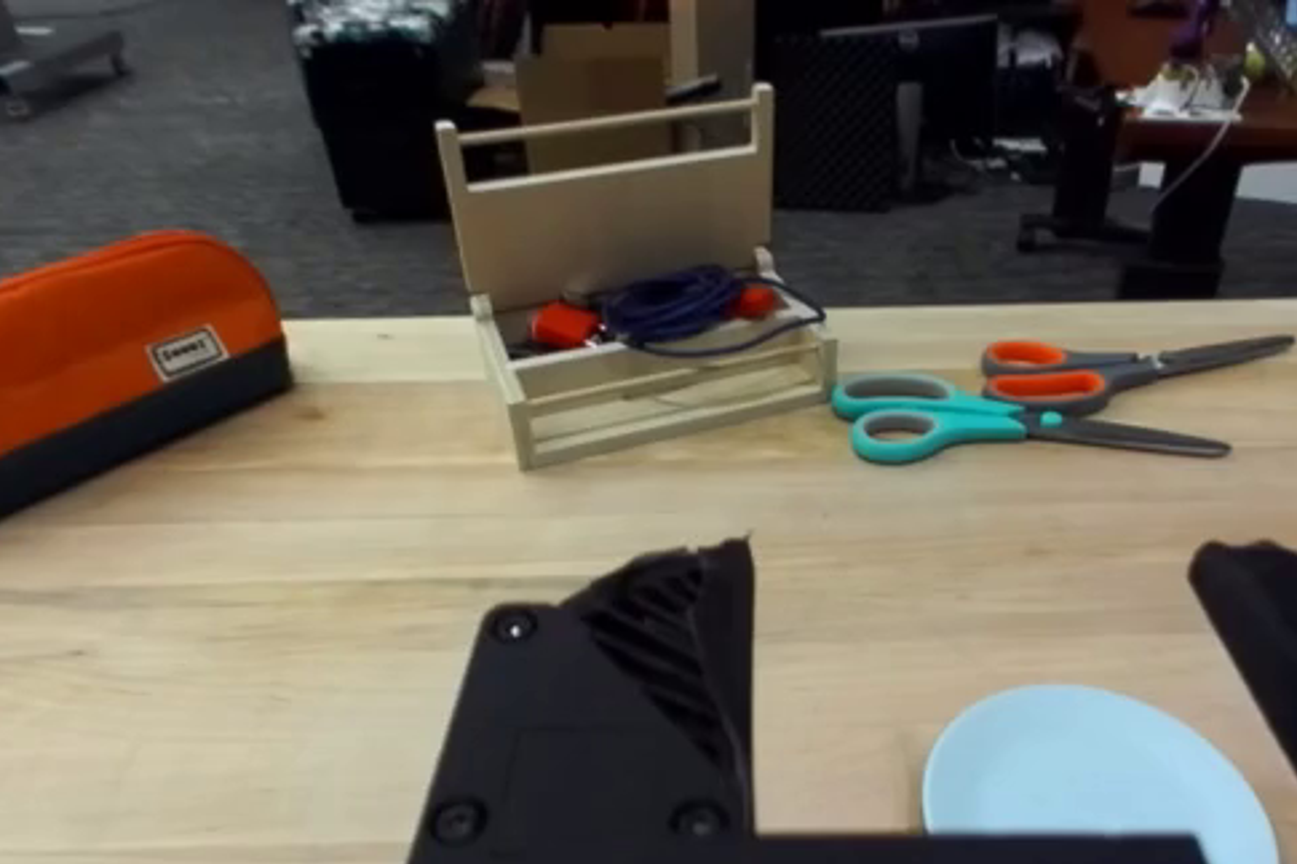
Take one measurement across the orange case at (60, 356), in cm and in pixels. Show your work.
Real span: about 10.3 cm
Endpoints: (24, 274), (108, 464)
Span in the image = sqrt((108 - 24)^2 + (464 - 274)^2) = 208 px
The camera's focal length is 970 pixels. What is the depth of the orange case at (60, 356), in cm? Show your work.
Distance = focal length * real span / span in the image = 970 * 10.3 / 208 = 48.0 cm
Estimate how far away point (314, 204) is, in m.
3.342
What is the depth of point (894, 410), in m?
0.535
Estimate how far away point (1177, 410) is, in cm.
55.2
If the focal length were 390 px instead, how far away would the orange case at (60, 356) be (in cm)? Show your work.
Distance = focal length * real span / span in the image = 390 * 10.3 / 208 = 19.3 cm
